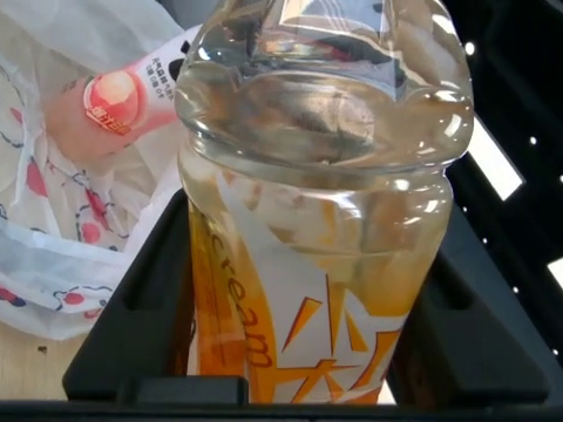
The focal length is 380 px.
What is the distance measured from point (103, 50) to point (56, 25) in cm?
5.2

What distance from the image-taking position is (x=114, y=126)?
0.998 feet

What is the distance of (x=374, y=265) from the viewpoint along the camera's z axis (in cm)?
7.9

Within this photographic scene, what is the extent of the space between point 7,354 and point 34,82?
0.749 ft

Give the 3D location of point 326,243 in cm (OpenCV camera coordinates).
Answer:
(0.9, 0.6, 7.7)

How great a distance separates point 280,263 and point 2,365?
176mm

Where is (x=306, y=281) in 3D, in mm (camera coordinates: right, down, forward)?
(5, 14, 78)

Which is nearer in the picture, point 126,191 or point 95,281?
point 95,281

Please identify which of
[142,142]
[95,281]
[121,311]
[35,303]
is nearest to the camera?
[121,311]

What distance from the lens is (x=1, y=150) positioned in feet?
0.753

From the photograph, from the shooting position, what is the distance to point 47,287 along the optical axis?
196 millimetres

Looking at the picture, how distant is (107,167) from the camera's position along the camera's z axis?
34.5cm

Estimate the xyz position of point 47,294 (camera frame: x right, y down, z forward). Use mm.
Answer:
(-124, 45, 194)

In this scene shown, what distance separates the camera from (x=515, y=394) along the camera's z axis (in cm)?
6.6

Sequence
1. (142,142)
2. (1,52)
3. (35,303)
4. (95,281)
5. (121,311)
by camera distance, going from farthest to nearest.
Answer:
1. (142,142)
2. (1,52)
3. (95,281)
4. (35,303)
5. (121,311)

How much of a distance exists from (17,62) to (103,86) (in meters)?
0.070

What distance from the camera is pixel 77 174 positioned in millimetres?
315

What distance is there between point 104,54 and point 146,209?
0.155 m

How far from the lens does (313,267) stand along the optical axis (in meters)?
0.077

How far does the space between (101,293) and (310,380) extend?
17.5 cm

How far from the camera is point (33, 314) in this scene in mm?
184

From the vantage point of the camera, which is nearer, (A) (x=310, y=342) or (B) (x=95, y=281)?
(A) (x=310, y=342)

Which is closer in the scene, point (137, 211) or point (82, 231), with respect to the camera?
point (82, 231)
